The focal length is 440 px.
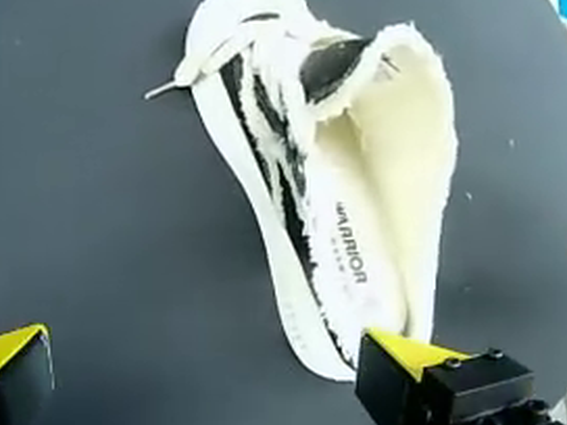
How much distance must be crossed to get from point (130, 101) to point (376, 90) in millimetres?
149

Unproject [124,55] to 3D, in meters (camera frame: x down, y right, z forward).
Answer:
(-0.104, -0.103, 0.264)

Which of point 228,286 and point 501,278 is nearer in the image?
point 228,286

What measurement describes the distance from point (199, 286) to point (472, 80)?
12.62 inches

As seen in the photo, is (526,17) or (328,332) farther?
(526,17)

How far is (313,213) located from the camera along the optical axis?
18.0cm

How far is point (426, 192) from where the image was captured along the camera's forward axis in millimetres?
223

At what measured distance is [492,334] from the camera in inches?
12.36

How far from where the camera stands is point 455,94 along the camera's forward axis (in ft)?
1.21

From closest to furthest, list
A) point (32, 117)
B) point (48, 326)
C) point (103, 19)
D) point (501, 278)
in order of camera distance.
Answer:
1. point (48, 326)
2. point (32, 117)
3. point (103, 19)
4. point (501, 278)

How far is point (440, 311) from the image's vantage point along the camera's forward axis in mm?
300

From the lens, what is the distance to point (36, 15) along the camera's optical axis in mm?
247

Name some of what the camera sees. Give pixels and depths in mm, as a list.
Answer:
- shoe (338, 178): 272 mm

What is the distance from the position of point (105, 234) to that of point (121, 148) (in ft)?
0.17

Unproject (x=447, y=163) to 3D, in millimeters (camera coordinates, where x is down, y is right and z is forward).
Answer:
(-23, 83, 210)

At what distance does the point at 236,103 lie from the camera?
260mm

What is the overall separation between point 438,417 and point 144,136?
23.0 cm

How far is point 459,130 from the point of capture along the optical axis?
0.36 metres
